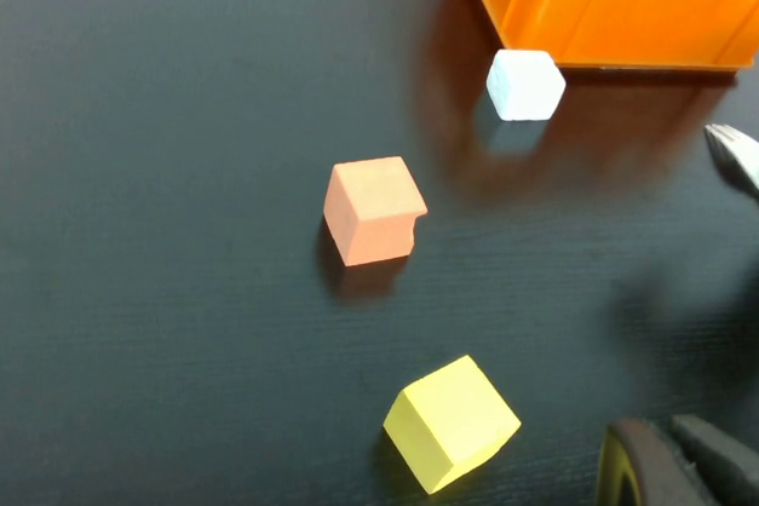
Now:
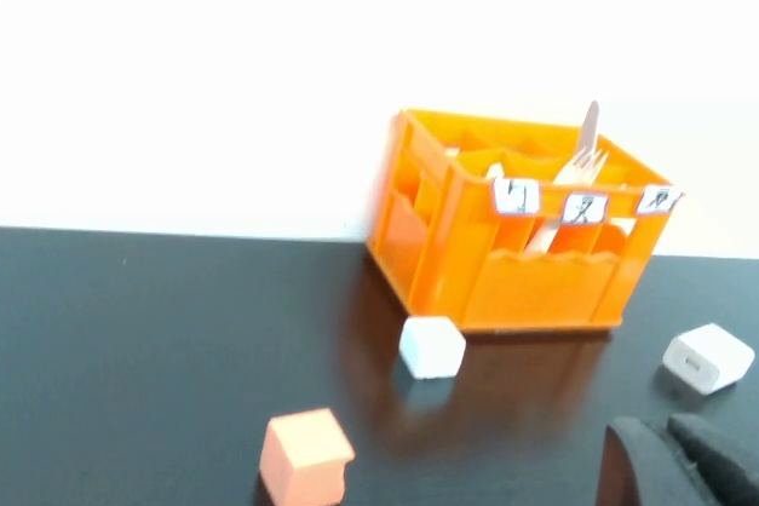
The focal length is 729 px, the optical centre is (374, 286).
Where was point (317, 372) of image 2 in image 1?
[391, 108]
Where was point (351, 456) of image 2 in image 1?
[423, 211]
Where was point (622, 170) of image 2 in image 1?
out of view
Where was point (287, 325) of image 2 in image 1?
[360, 49]
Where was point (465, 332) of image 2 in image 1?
[566, 68]
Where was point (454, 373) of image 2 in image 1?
[548, 117]
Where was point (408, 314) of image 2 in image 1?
[501, 43]
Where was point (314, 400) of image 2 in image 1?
[386, 140]
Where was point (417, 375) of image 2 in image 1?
[504, 117]
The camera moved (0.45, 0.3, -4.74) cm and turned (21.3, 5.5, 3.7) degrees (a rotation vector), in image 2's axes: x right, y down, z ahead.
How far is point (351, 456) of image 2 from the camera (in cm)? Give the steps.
Match in image 1: (423, 211)
Lens distortion: small
Corrected for the turn = (423, 211) rotated by (-21.3, -5.5, -3.7) degrees = (357, 486)
Parallax in y = 486 - 456 = 30 px
Pixels from centre = 486 - 286 = 200 px
Depth = (focal length * move down - pixels from centre * move ahead) / parallax = (729 * 0.3 - 200 * (-4.74)) / 30 = (218.7 - (-948)) / 30 = 1166.7 / 30 = 38.9 cm
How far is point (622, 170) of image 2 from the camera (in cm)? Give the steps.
Match in image 1: out of view, so can't triangulate
Depth by eye: about 65.1 cm
